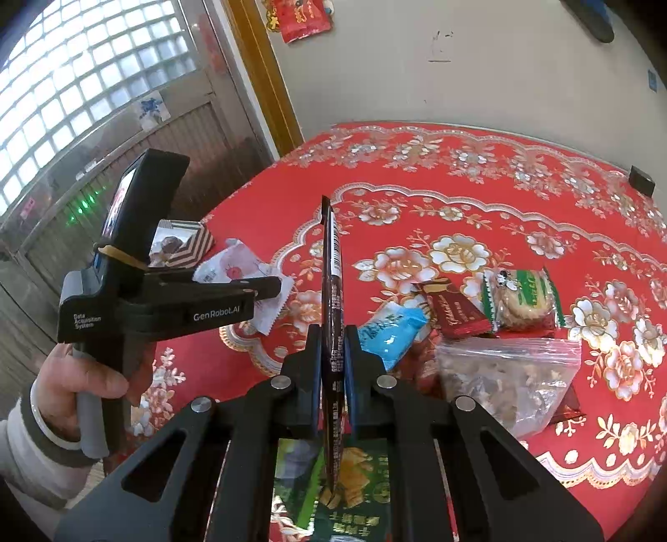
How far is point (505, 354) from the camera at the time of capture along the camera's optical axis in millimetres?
114

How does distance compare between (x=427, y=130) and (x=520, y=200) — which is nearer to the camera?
(x=520, y=200)

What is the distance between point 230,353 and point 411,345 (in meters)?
0.16

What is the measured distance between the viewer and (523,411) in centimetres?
8.8

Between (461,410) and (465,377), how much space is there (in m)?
0.07

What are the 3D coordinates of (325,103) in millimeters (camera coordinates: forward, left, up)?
(618, 15, 483)

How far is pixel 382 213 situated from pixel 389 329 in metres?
0.17

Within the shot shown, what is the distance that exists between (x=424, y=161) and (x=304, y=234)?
23.0cm

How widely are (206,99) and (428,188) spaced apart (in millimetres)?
592

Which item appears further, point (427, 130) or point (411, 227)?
point (427, 130)

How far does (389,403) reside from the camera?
0.231 ft

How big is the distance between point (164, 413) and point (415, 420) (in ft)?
0.79

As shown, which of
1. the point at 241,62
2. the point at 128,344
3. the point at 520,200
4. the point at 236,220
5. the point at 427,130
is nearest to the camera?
the point at 128,344

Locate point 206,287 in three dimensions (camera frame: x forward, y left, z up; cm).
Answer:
(14.7, 7.7, -0.9)

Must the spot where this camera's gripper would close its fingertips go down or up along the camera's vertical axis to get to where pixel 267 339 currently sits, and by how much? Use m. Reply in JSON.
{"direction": "down", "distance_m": 0.022}

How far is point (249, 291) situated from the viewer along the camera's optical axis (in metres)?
0.15

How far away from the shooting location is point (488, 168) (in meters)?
0.32

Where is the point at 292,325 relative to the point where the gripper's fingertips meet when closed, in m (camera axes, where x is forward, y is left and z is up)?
(0.091, 0.035, -0.010)

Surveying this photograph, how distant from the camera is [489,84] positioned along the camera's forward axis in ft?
1.16

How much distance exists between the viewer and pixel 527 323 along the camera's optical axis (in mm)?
146

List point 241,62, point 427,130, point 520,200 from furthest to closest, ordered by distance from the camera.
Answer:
point 241,62 > point 427,130 > point 520,200

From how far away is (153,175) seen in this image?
10.1 centimetres

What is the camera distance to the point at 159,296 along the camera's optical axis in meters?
0.11

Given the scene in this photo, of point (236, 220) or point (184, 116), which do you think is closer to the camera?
point (236, 220)

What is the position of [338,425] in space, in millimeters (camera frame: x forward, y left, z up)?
(93, -3, -64)

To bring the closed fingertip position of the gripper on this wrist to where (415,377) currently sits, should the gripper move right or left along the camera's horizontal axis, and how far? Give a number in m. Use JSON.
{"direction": "right", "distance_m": 0.051}

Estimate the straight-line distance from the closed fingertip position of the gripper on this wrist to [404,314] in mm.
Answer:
62
